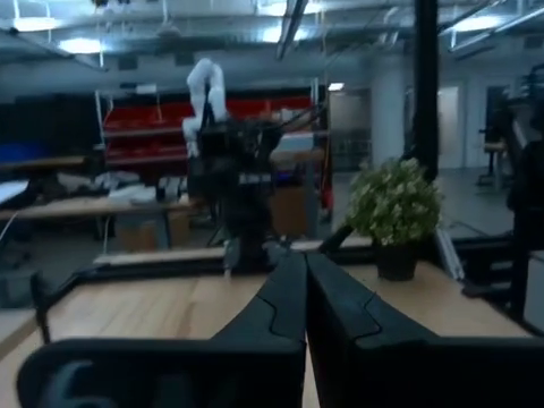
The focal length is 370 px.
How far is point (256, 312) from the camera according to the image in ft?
0.223

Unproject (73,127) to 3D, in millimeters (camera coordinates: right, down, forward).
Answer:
(-2592, -997, 4779)

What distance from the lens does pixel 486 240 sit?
797 mm

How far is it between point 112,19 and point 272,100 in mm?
2341

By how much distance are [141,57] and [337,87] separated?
2.698 meters

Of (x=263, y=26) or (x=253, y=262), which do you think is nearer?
(x=253, y=262)

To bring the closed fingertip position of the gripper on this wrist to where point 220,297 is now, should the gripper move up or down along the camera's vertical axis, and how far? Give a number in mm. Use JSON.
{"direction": "down", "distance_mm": 146}

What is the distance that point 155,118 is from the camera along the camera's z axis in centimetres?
482.1

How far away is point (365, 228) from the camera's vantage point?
62.7 centimetres

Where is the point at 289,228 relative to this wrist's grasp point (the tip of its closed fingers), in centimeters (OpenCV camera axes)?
(13.0, 17.6, 283.9)

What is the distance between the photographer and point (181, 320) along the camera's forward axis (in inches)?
22.71

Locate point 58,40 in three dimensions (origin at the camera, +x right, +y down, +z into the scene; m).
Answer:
(-2.819, -2.161, 4.832)

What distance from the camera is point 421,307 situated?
0.565 metres

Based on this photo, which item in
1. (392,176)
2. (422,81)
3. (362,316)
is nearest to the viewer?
(362,316)

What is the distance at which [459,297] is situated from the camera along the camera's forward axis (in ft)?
1.941

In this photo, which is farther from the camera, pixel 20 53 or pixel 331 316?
pixel 20 53

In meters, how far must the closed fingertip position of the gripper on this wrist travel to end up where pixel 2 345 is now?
0.256

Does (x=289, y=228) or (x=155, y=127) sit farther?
(x=155, y=127)

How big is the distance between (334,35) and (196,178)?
5.198m

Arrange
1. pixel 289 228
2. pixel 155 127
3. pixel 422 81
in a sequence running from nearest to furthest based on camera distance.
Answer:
pixel 422 81, pixel 289 228, pixel 155 127

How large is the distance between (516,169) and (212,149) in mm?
641

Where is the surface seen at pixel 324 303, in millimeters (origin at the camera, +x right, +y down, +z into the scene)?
(11, 21, 77)

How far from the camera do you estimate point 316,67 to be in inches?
200.50

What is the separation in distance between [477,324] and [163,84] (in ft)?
16.735

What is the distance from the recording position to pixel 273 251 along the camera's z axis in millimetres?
788

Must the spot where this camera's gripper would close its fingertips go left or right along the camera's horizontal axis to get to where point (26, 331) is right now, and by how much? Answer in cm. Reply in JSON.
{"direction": "left", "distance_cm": 19.7}

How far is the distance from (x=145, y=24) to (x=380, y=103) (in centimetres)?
334.9
